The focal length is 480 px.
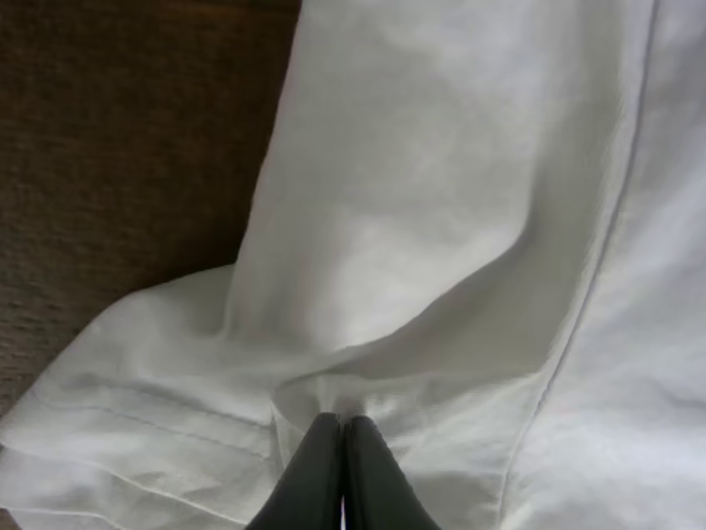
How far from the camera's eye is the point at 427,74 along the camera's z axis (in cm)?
9.0

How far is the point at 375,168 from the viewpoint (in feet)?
0.308

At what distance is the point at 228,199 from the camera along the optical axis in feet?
0.304

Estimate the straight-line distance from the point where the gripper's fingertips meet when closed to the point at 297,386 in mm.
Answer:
15

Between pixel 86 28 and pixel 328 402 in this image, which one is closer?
pixel 86 28

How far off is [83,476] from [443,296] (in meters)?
0.090

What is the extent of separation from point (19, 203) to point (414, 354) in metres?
0.084

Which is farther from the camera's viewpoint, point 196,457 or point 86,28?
point 196,457

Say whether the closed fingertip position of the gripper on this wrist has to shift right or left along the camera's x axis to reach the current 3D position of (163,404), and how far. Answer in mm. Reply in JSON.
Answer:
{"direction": "left", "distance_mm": 38}

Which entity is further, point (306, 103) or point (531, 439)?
point (531, 439)

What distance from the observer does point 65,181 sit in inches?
3.47

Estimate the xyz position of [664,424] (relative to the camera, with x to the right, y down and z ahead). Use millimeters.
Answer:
(75, 39, 117)

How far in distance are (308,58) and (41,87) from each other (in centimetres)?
4.8

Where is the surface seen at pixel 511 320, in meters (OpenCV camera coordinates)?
(0.034, 0.012, 0.105)

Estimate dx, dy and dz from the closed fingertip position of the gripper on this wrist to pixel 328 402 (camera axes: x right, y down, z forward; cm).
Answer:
(-0.3, -0.5, 0.9)

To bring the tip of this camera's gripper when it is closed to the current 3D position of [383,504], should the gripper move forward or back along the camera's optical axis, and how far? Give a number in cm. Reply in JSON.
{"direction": "back", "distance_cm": 3.5}

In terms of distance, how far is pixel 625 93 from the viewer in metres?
0.094

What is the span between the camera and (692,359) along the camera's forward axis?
0.114 metres

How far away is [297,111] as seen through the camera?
89 millimetres

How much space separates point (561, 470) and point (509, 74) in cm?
9.5

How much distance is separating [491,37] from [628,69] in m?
0.028

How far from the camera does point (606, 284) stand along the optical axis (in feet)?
0.343

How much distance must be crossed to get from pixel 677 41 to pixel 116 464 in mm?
145

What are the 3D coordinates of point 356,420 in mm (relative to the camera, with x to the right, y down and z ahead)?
(1, 29, 88)

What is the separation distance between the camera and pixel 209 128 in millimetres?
88
